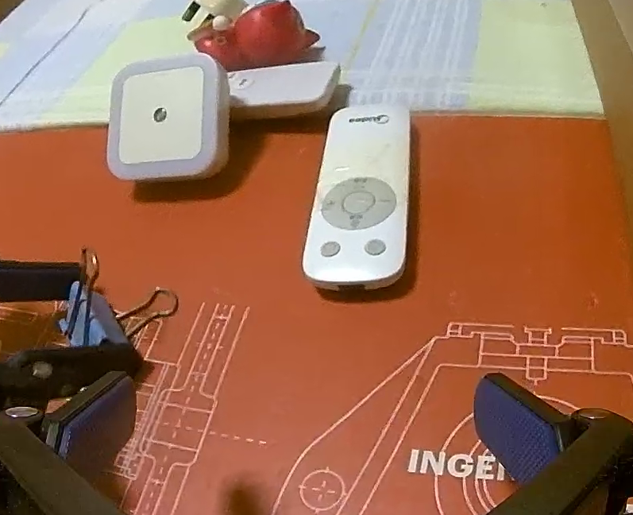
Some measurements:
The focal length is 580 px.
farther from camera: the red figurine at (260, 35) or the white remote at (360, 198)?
The red figurine
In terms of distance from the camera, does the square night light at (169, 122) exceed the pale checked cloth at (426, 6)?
No
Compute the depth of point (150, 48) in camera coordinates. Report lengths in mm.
422 millimeters
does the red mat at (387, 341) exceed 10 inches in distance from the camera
No
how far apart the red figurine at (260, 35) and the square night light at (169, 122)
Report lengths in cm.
8.6 centimeters
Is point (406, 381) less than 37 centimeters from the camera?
Yes
